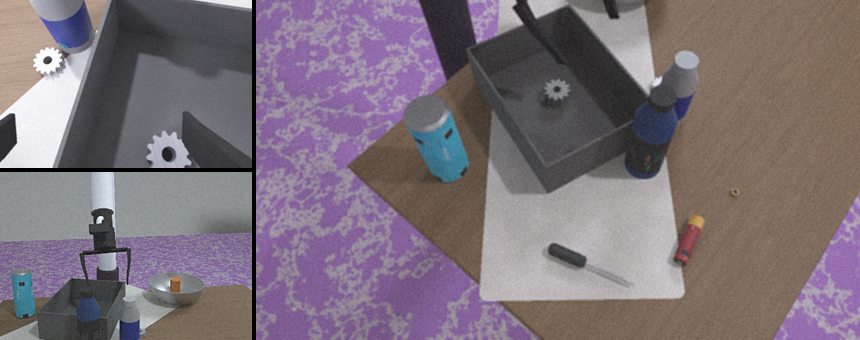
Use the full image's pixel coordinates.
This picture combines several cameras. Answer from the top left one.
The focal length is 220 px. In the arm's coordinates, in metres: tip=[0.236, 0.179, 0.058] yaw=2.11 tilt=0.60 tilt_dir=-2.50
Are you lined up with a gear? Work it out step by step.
Gear: at (176, 155)
Going straight down, the gripper lands at: (113, 140)
Error right in the image ≈ 0.056 m
Error up in the image ≈ -0.015 m
Image right, in the arm's axes = (cos(yaw), sin(yaw)) = (cos(2.11), sin(2.11)) = (-0.513, 0.858)
Image up, in the arm's axes = (-sin(yaw), cos(yaw)) = (-0.858, -0.513)
Move = error right * image right + error up * image up = 0.056 * (-0.513, 0.858) + (-0.015) * (-0.858, -0.513) = (-0.016, 0.056) m
New position = tip + move = (0.236, 0.179) + (-0.016, 0.056) = (0.220, 0.235) m
Distance to move = sqrt((-0.016)^2 + 0.056^2) = 0.058 m
Lined up (within 0.02 m)? 0.058 >= 0.02, so no
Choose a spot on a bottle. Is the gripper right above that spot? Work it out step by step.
Bottle: at (58, 1)
Going straight down, the gripper lands at: (113, 140)
Error right in the image ≈ -0.040 m
Error up in the image ≈ 0.105 m
Image right, in the arm's axes = (cos(yaw), sin(yaw)) = (cos(2.11), sin(2.11)) = (-0.513, 0.858)
Image up, in the arm's axes = (-sin(yaw), cos(yaw)) = (-0.858, -0.513)
Move = error right * image right + error up * image up = -0.040 * (-0.513, 0.858) + 0.105 * (-0.858, -0.513) = (-0.070, -0.088) m
New position = tip + move = (0.236, 0.179) + (-0.070, -0.088) = (0.166, 0.091) m
Distance to move = sqrt((-0.070)^2 + (-0.088)^2) = 0.112 m
Lined up (within 0.02 m)? 0.112 >= 0.02, so no
